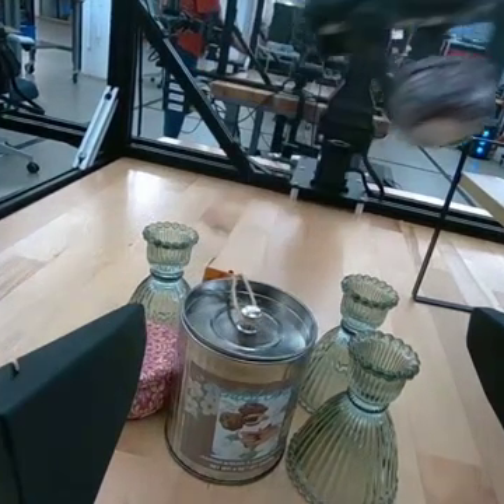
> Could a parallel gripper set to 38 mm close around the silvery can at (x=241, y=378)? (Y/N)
N
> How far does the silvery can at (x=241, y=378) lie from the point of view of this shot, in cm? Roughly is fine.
22 cm
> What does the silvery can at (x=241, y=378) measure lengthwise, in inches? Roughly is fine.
4 in
